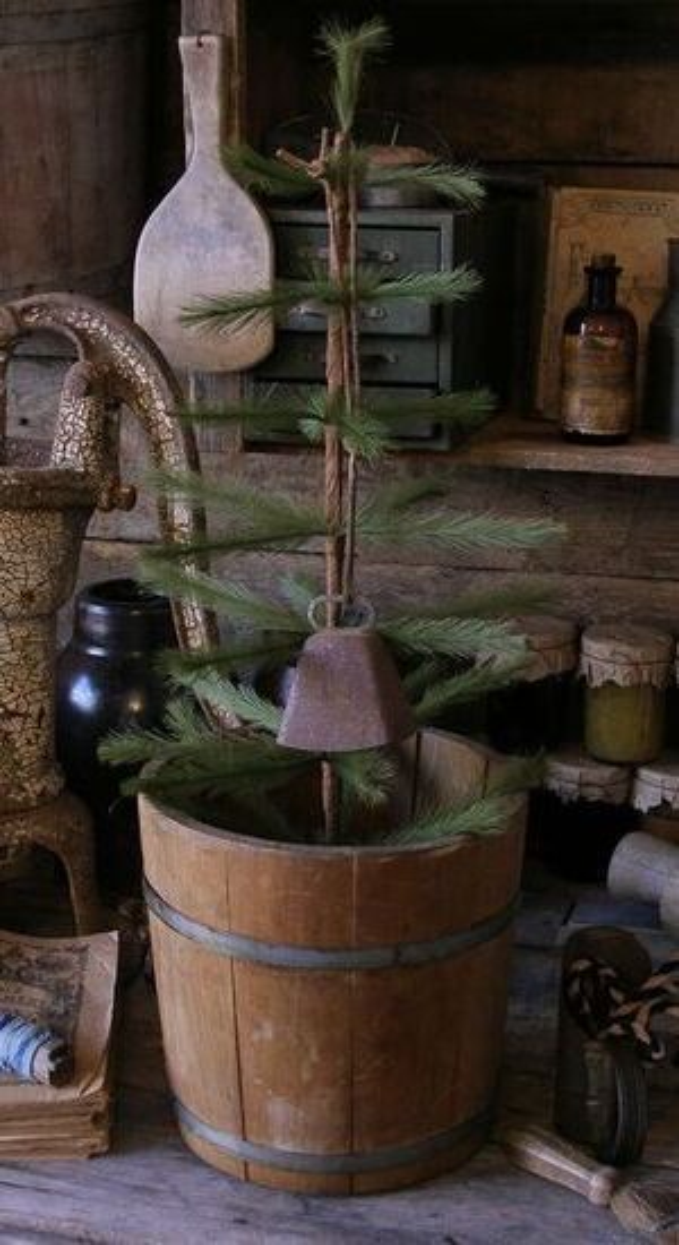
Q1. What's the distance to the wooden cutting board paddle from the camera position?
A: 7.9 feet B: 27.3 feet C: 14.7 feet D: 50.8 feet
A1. A

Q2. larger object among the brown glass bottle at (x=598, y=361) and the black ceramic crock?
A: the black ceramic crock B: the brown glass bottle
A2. A

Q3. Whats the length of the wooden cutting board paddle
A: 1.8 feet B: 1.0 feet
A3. B

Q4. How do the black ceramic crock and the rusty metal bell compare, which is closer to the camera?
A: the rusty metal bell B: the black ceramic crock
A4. A

